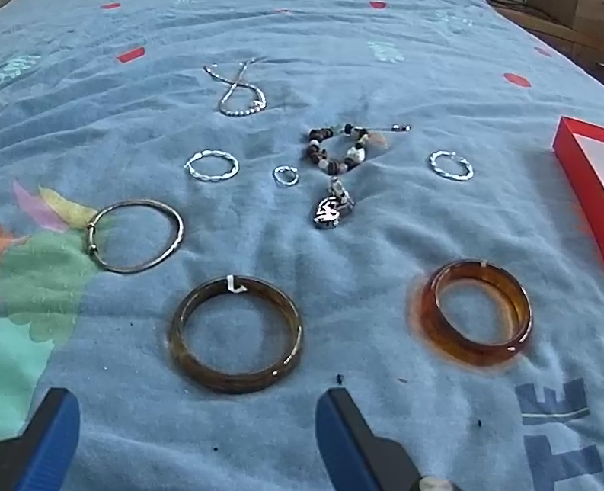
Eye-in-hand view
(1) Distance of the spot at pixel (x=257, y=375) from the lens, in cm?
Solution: 23.6 cm.
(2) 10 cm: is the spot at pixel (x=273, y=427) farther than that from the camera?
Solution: Yes.
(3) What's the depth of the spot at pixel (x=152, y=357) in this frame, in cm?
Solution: 24.0 cm.
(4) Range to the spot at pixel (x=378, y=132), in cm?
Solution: 41.7 cm.
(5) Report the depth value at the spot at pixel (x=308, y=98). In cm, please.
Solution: 45.5 cm.
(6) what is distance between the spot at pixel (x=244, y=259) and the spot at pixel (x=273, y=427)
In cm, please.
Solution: 11.7 cm.
